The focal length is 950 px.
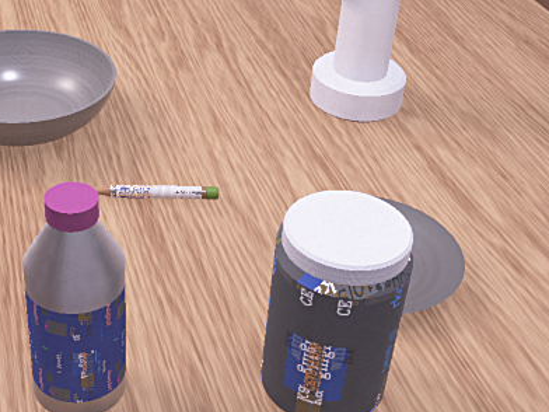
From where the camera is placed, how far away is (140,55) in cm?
98.3

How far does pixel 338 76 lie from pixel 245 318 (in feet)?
1.049

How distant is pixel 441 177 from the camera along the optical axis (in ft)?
2.780

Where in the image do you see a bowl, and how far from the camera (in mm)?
(17,86), 894 mm

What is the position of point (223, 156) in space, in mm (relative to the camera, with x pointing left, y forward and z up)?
(45, 843, 44)

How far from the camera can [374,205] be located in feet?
1.882

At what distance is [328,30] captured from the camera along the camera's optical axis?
1.069 metres

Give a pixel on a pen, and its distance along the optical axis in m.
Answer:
[158,192], 0.776 m

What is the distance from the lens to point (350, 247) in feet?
1.766

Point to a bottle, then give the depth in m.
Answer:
(76, 306), 0.533 m

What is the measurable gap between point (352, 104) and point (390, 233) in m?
0.362

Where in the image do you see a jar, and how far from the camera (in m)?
(335,306), 0.537 m

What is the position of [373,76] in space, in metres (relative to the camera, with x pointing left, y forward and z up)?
(-0.093, 0.902, 0.122)

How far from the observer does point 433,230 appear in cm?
75.6

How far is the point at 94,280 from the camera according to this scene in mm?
531

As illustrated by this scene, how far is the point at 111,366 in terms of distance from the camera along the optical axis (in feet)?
1.890
